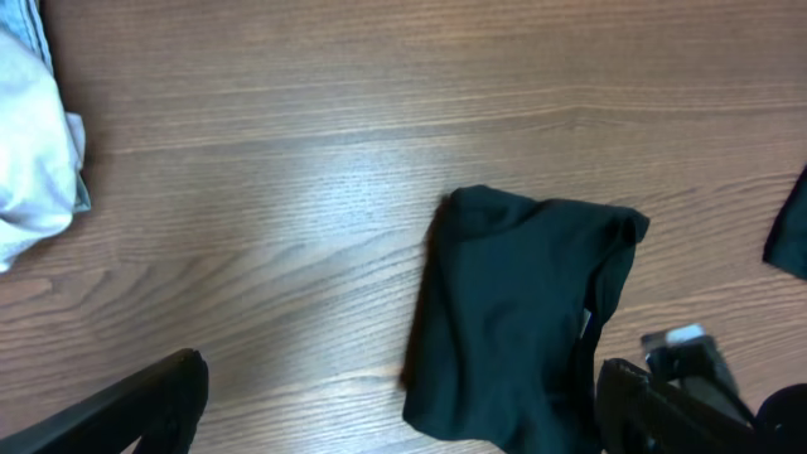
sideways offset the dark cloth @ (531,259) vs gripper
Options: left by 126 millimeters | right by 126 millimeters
right by 126 millimeters
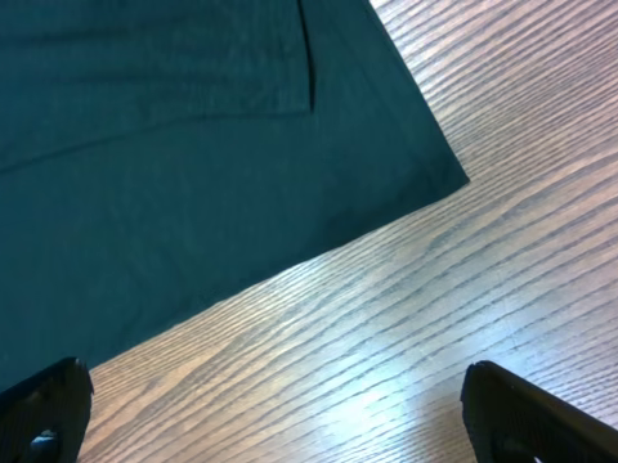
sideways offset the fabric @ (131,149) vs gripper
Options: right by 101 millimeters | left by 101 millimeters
left by 101 millimeters
